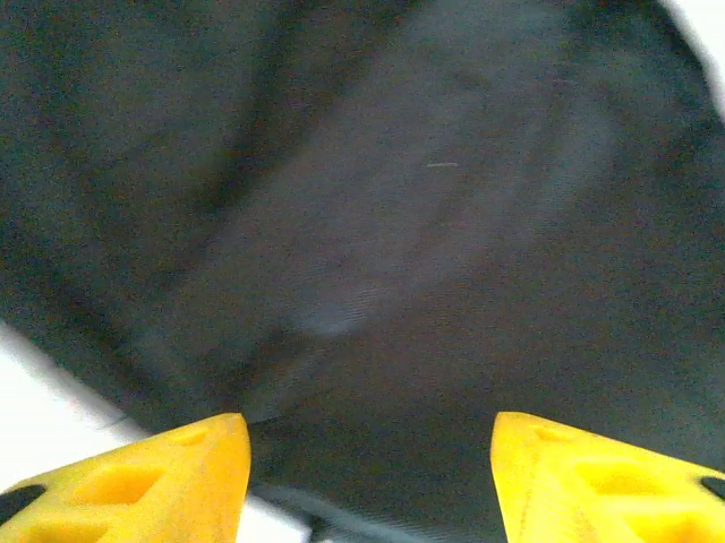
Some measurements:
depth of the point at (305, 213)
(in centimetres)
15.8 centimetres
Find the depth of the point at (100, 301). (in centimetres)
14.0 centimetres
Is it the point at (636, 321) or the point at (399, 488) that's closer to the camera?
the point at (399, 488)
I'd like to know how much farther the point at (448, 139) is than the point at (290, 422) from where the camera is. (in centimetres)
3.6 centimetres
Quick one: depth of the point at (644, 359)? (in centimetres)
20.2 centimetres
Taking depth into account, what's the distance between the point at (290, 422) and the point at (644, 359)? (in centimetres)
16.1 centimetres
